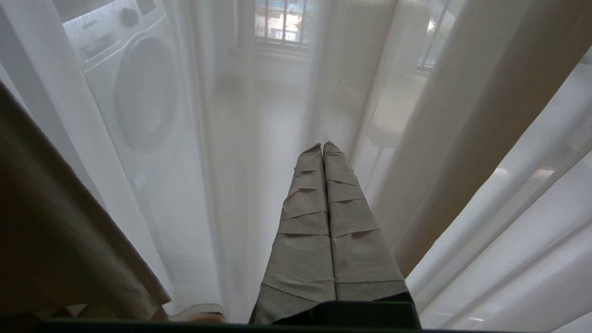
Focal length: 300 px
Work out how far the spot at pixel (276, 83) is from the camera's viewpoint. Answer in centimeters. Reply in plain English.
The z-distance from the camera to the spot at pixel (276, 83) is 38.7 cm.
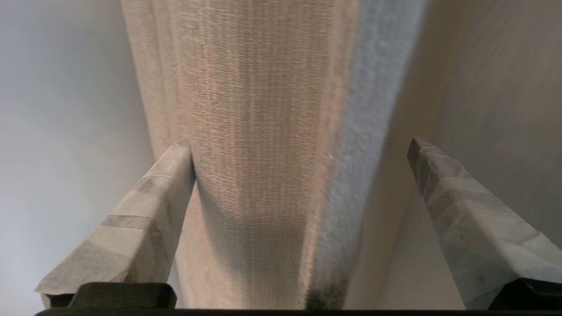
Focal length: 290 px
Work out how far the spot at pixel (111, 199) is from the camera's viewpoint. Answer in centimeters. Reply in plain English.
The z-distance from the camera to the spot at pixel (111, 199) is 51.7 cm.
